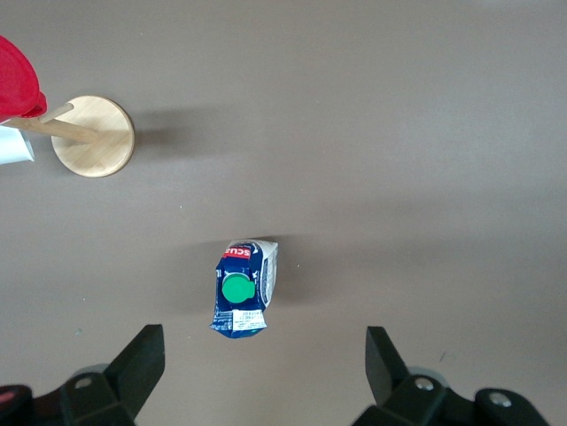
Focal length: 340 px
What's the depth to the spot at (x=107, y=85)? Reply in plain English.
The spot at (x=107, y=85) has a depth from the camera of 0.54 m.
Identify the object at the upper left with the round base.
A wooden stand with pegs
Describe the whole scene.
A robot gripper's two black fingers reach in from the bottom of the view over a plain grey surface. A small dark blue package with a green circle and a white label sits between and beyond them. At the upper left is a wooden stand with a round base, with a red item and a pale blue-white item partly cut off by the edge.
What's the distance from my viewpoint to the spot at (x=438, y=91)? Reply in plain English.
From the viewpoint of this photo, the spot at (x=438, y=91) is 0.55 m away.
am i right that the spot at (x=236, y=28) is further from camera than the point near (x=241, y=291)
yep
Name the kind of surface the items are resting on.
A plain, smooth grey surface
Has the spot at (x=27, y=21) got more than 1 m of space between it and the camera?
nope
